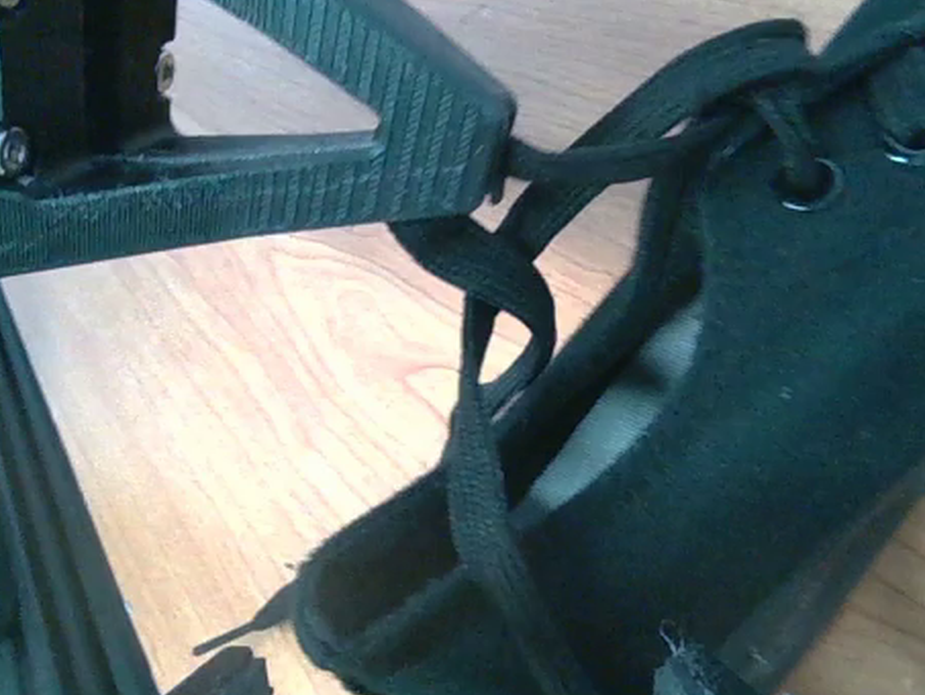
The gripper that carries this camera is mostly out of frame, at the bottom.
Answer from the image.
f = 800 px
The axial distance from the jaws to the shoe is 4 cm.
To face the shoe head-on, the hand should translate 6 cm to the right and 4 cm up.
